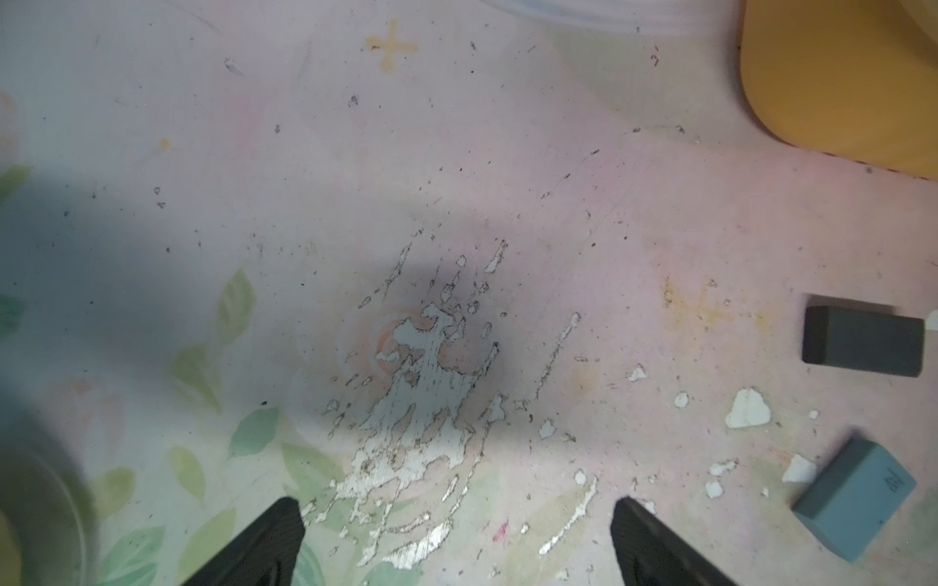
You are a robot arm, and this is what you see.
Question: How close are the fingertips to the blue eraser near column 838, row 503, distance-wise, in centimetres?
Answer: The blue eraser near column 838, row 503 is 17.1 centimetres away.

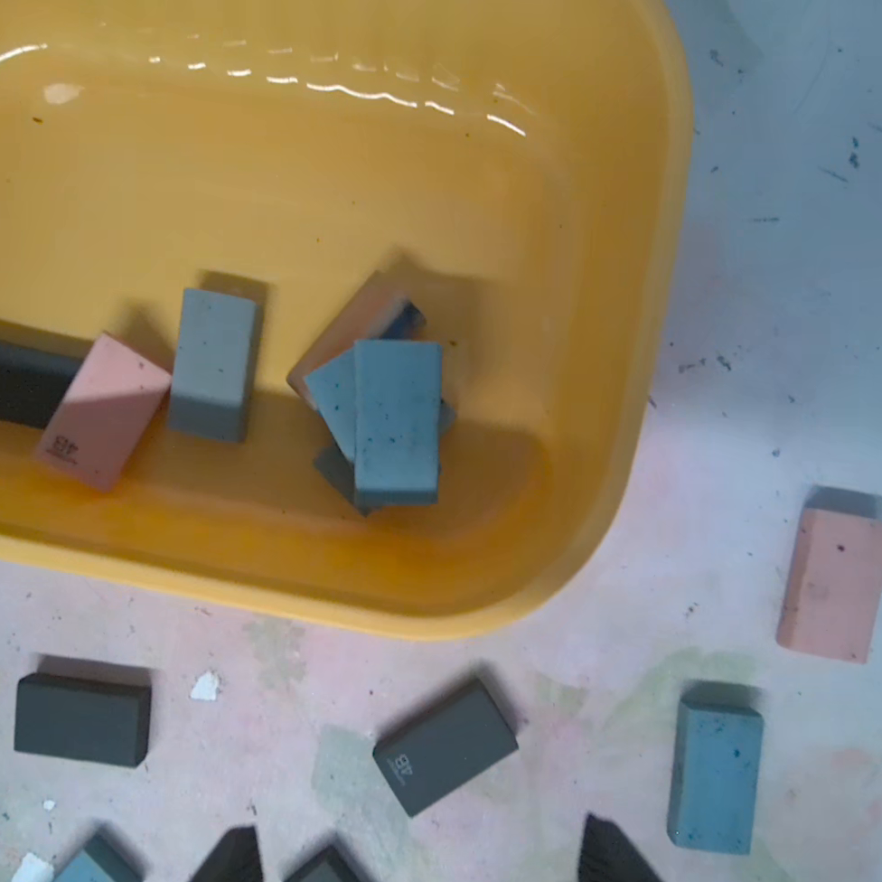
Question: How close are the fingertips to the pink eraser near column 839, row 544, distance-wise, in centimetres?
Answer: The pink eraser near column 839, row 544 is 17.9 centimetres away.

